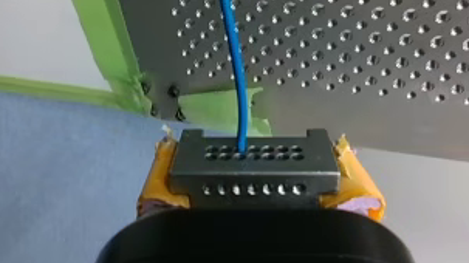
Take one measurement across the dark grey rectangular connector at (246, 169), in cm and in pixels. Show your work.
Physical size: about 4.1 cm
Opposite edges: (171, 169), (338, 169)
Apparent size = 338 - 171 = 167 px
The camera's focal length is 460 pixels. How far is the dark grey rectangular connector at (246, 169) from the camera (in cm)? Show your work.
Distance from the camera = focal length * physical size / apparent size = 460 * 4.1 / 167 = 11.3 cm
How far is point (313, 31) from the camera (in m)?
0.34
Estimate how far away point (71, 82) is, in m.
0.46
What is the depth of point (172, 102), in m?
0.43
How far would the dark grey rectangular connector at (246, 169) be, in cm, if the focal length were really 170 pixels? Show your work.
Distance from the camera = focal length * physical size / apparent size = 170 * 4.1 / 167 = 4.2 cm
